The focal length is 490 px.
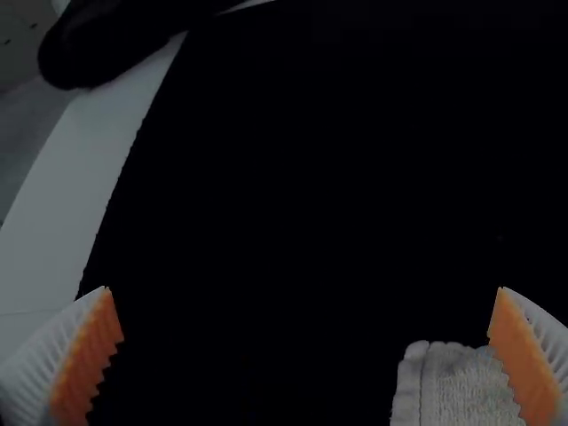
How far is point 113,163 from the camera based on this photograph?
50.6 centimetres

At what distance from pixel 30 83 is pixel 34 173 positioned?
3783 millimetres

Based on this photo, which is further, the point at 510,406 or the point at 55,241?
the point at 55,241

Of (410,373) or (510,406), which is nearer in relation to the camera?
(510,406)

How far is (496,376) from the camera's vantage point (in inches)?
8.71

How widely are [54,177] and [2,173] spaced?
2.433 metres

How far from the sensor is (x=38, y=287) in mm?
398

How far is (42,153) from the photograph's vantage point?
1.948 feet

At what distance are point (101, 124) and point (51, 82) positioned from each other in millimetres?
213

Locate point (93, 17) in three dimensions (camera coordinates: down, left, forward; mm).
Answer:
(-305, 322, 599)

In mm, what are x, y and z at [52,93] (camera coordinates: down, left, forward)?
(-951, 1906, 3036)

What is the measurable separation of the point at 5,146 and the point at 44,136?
1.558ft

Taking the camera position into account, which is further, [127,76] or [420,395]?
[127,76]

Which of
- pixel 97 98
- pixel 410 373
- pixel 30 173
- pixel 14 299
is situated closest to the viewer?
pixel 410 373

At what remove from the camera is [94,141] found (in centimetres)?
56.0

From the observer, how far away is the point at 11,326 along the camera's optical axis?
37.2 cm

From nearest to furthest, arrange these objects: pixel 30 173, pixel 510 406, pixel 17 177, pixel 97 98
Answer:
pixel 510 406 < pixel 30 173 < pixel 97 98 < pixel 17 177

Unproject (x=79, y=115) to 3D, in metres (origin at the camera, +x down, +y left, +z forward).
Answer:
(-0.158, 0.344, 0.640)

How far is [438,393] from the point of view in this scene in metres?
0.223

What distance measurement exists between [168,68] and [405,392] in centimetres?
58.5

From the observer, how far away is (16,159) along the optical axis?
2.452 m

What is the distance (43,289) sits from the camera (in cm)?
39.4
